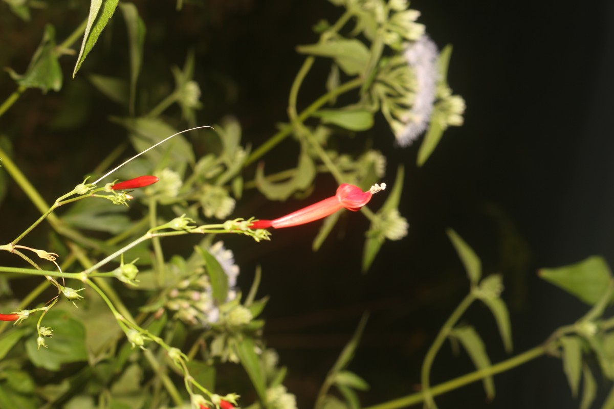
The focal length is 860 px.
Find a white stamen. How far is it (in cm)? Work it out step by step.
Pixel: (147, 150)
Edges: (93, 181), (207, 125)
Apparent size = √((207 - 93)² + (181 - 125)²) = 127 px
Physical size ≈ 2.8 cm
Distance from the camera = focal length × physical size / apparent size = 860 × 2.8 / 127 = 19.0 cm
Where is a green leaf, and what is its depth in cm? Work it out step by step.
Pixel: (154, 136)
Edges: (112, 117), (193, 162)
Apparent size = √((193 - 112)² + (162 - 117)²) = 93 px
Physical size ≈ 2.9 cm
Distance from the camera = focal length × physical size / apparent size = 860 × 2.9 / 93 = 26.8 cm
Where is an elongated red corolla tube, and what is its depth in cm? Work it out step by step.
Pixel: (323, 206)
Edges: (251, 227), (385, 187)
Apparent size = √((385 - 251)² + (227 - 187)²) = 140 px
Physical size ≈ 3.2 cm
Distance from the camera = focal length × physical size / apparent size = 860 × 3.2 / 140 = 19.7 cm
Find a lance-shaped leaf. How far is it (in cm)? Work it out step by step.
Pixel: (476, 354)
Edges: (463, 326), (494, 395)
Apparent size = √((494 - 463)² + (395 - 326)²) = 76 px
Physical size ≈ 2.8 cm
Distance from the camera = focal length × physical size / apparent size = 860 × 2.8 / 76 = 31.7 cm
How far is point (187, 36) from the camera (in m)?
0.387
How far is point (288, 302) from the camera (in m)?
0.420
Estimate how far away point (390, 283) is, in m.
0.432
